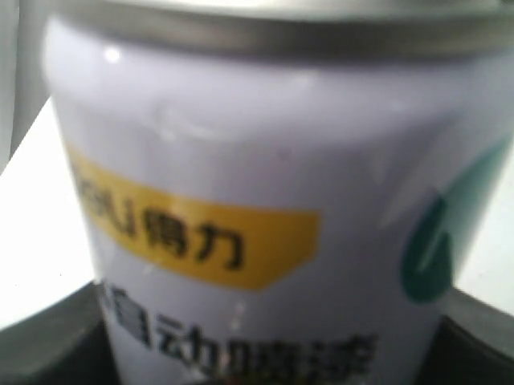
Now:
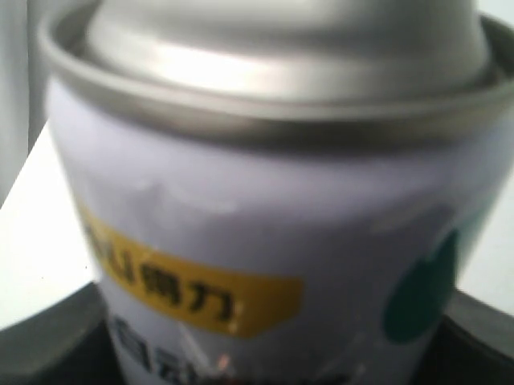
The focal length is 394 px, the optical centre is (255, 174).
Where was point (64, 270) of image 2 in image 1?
[38, 273]
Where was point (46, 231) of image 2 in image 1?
[22, 233]
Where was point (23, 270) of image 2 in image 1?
out of view
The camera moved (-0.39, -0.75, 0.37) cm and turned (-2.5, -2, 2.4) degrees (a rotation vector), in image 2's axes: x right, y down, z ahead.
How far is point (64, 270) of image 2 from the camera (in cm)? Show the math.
Match in image 1: (38, 273)
Lens distortion: small
With the camera's turn undone = (38, 273) rotated by (2.5, 2, -2.4) degrees = (62, 262)
Parallax in y = 262 − 270 = -8 px, too small to triangulate
Depth ≈ 34.9 cm
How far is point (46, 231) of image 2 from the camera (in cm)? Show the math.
Match in image 1: (22, 233)
Lens distortion: small
With the camera's turn undone = (22, 233) rotated by (2.5, 2, -2.4) degrees = (44, 224)
Parallax in y = 224 − 231 = -7 px, too small to triangulate
Depth ≈ 39.2 cm
